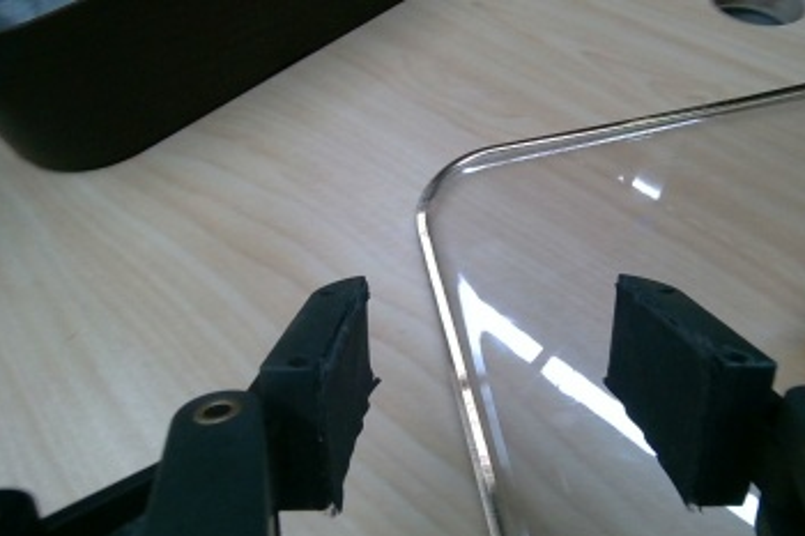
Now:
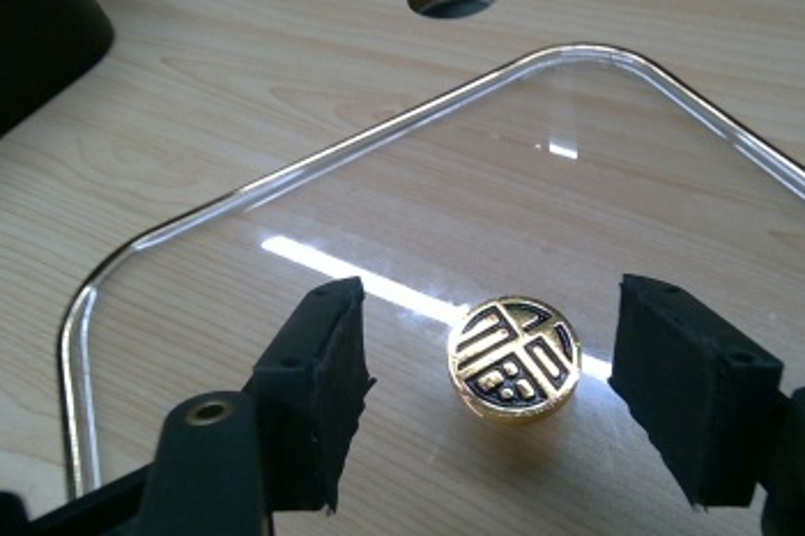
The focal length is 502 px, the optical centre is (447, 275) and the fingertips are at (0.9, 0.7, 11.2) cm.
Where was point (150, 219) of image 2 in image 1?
[481, 140]
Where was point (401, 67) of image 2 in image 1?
[710, 59]
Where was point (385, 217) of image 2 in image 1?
[708, 188]
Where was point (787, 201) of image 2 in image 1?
out of view
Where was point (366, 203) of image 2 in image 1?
[688, 172]
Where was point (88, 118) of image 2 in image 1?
[411, 39]
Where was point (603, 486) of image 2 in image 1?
out of view
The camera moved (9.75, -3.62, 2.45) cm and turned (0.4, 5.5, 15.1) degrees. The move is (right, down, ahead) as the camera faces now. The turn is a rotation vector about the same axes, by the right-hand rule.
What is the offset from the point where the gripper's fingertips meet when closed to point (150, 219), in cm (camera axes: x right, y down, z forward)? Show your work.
Same point in image 1: (481, 140)
Lens distortion: small
With the camera's turn undone = (481, 140) rotated by (-0.4, -5.5, -15.1) degrees = (397, 146)
Shift in x = 397 − 150 = 247 px
Pixels from centre = 397 − 447 = -50 px
Depth = (focal length × move right − pixels from centre × move ahead) ÷ shift = (502 × 9.75 − (-50) × 2.45) ÷ 247 = (4894.5 − (-122.5)) ÷ 247 = 5017 ÷ 247 = 20.3 cm
Right of the camera = (x − centre x) × depth ÷ focal length = (150 − 447) × 20.3 ÷ 502 = -12.0 cm
Down from the camera = (y − centre y) × depth ÷ focal length = (219 − 275) × 20.3 ÷ 502 = -2.3 cm
Offset = (right, down, depth) − fingertips = (-12.0, -2.3, 20.3) − (0.9, 0.7, 11.2) = (-12.9, -3.0, 9.1) cm
Is that point where the fingertips would close? no
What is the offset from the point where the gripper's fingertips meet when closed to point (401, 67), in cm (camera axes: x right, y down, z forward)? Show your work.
Same point in image 1: (710, 59)
Lens distortion: small
With the camera's turn undone = (710, 59) rotated by (-0.4, -5.5, -15.1) degrees = (590, 19)
Shift in x = 590 − 401 = 189 px
Pixels from centre = 590 − 447 = 143 px
Depth = (focal length × move right − pixels from centre × move ahead) ÷ shift = (502 × 9.75 − 143 × 2.45) ÷ 189 = (4894.5 − 350.35) ÷ 189 = 4544.15 ÷ 189 = 24.0 cm
Right of the camera = (x − centre x) × depth ÷ focal length = (401 − 447) × 24.0 ÷ 502 = -2.2 cm
Down from the camera = (y − centre y) × depth ÷ focal length = (67 − 275) × 24.0 ÷ 502 = -9.9 cm
Offset = (right, down, depth) − fingertips = (-2.2, -9.9, 24.0) − (0.9, 0.7, 11.2) = (-3.1, -10.6, 12.8) cm
Is that point where the fingertips would close? no
